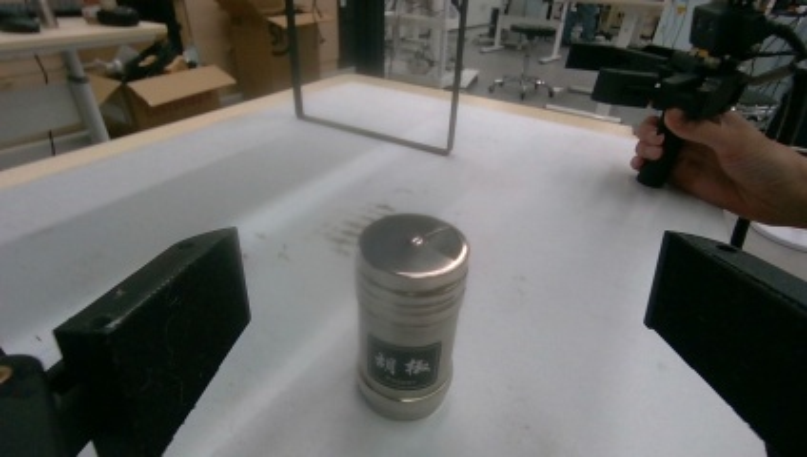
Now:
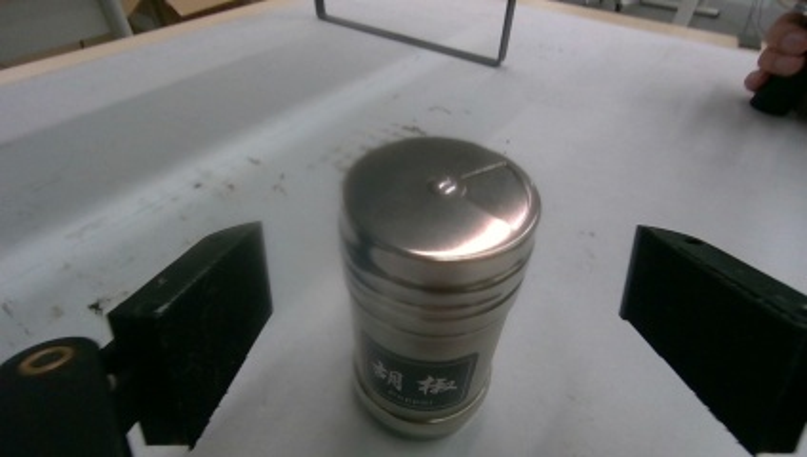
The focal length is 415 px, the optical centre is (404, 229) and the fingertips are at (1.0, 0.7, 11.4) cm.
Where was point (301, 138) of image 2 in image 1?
[296, 216]
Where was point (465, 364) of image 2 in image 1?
[434, 349]
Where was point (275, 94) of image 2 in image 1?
[269, 182]
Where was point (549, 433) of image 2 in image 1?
[495, 410]
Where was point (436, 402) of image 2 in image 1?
[417, 382]
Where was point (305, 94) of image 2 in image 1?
[295, 181]
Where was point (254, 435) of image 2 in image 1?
[287, 426]
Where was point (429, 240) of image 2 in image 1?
[409, 267]
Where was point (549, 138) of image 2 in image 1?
[489, 209]
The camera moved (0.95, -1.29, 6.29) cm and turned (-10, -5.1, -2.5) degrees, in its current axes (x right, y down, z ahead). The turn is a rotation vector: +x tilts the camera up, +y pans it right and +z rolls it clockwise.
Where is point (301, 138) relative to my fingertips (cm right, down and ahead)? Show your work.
In image 1: (296, 216)
Lens distortion: small
Corrected for the turn = (296, 216) rotated by (10, 5.1, 2.5) degrees = (335, 139)
Disparity in x = 335 − 301 = 34 px
Pixels from centre = 335 − 404 = -69 px
Depth = (focal length × move right − pixels from centre × move ahead) ÷ disparity = (415 × 0.95 − (-69) × 6.29) ÷ 34 = (394.25 − (-434.01)) ÷ 34 = 828.26 ÷ 34 = 24.4 cm
Right of the camera = (x − centre x) × depth ÷ focal length = (301 − 404) × 24.4 ÷ 415 = -6.1 cm
Down from the camera = (y − centre y) × depth ÷ focal length = (138 − 229) × 24.4 ÷ 415 = -5.4 cm
From the fingertips = (right, down, depth) − fingertips = (-6.1, -5.4, 24.4) − (1.0, 0.7, 11.4) = (-7.1, -6.1, 13.0) cm
Between the fingers? no
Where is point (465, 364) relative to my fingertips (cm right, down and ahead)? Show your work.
In image 1: (434, 349)
Lens distortion: small
Corrected for the turn = (434, 349) rotated by (10, 5.1, 2.5) degrees = (466, 276)
Disparity in y = 276 − 364 = -88 px
Pixels from centre = 276 − 229 = 47 px
Depth = (focal length × move down − pixels from centre × move ahead) ÷ disparity = (415 × (-1.29) − 47 × 6.29) ÷ (-88) = (-535.35 − 295.63) ÷ (-88) = -830.98 ÷ (-88) = 9.4 cm
Right of the camera = (x − centre x) × depth ÷ focal length = (465 − 404) × 9.4 ÷ 415 = 1.4 cm
Down from the camera = (y − centre y) × depth ÷ focal length = (364 − 229) × 9.4 ÷ 415 = 3.1 cm
From the fingertips = (right, down, depth) − fingertips = (1.4, 3.1, 9.4) − (1.0, 0.7, 11.4) = (0.4, 2.4, -2.0) cm
Between the fingers? maybe
